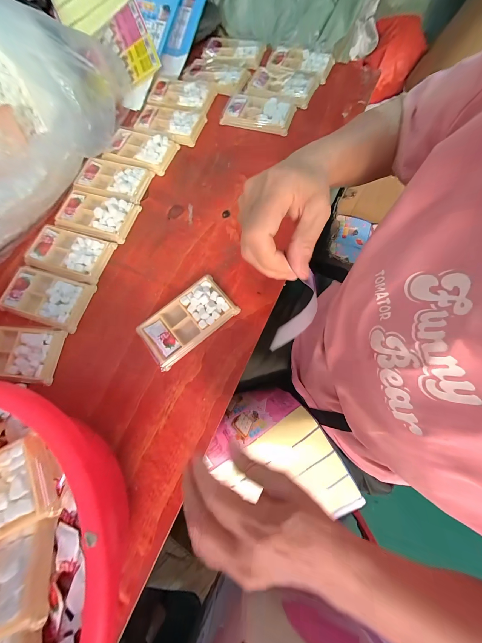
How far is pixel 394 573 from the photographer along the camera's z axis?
0.160 metres

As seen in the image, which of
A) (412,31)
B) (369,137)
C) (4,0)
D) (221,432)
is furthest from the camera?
(412,31)

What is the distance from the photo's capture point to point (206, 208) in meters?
0.383

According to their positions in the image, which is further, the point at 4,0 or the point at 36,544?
the point at 4,0

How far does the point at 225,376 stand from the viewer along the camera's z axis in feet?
1.002

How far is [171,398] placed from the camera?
0.297 metres

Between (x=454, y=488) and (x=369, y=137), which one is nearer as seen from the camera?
(x=454, y=488)

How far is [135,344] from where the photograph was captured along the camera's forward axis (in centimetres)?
32.2

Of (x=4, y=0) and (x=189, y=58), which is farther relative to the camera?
(x=189, y=58)

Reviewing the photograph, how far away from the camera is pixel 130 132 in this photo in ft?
1.402

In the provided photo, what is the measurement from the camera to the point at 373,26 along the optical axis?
0.752 m

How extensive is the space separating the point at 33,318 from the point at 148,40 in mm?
599

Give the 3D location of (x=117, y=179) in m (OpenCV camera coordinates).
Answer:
(-0.225, -0.260, 0.396)

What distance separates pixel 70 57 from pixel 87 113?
0.240 feet

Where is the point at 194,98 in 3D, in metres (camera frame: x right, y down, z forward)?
(-0.096, -0.454, 0.442)

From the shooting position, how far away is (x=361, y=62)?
2.468 ft

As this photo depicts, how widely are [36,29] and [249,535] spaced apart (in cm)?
70.7

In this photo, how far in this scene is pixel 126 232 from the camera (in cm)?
37.5

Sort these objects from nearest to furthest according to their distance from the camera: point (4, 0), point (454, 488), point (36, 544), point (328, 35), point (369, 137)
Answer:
point (454, 488) < point (36, 544) < point (369, 137) < point (4, 0) < point (328, 35)

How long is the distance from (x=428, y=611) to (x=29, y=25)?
2.734 feet

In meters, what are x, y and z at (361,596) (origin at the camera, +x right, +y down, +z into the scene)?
(0.086, 0.196, 0.155)

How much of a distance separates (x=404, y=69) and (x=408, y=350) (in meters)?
1.072

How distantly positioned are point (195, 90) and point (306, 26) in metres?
0.328
